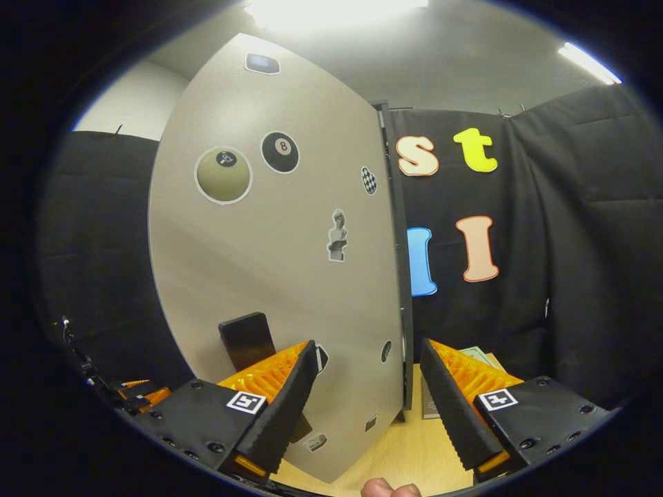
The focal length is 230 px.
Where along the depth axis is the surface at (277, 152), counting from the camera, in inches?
7.5
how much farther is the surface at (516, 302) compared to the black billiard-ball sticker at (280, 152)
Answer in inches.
18.7
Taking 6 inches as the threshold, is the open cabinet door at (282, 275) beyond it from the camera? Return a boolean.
True
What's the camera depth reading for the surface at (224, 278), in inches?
5.7
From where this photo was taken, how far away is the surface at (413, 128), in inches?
33.4
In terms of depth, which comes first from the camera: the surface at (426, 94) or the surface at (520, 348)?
surface at (520, 348)
